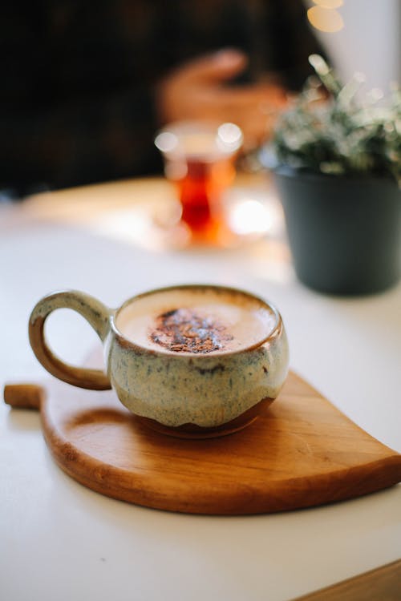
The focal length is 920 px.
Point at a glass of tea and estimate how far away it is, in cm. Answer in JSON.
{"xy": [200, 172], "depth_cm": 80.7}
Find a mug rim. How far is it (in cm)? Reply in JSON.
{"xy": [189, 354], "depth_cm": 45.4}
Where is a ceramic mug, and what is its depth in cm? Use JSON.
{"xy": [185, 366], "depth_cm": 45.2}
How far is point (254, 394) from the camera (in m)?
0.463
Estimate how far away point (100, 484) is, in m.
0.458
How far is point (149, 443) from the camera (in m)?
0.476
